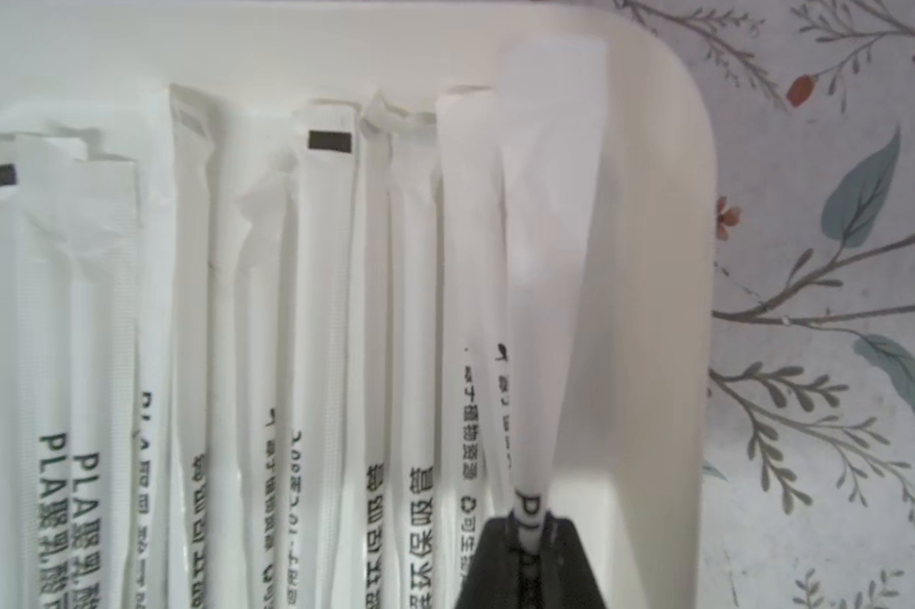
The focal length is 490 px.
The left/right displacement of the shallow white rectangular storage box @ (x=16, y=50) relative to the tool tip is 11.9 centimetres to the left.
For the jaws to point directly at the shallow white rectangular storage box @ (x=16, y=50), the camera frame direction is up.
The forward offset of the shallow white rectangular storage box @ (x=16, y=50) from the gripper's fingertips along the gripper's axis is 5.8 centimetres.
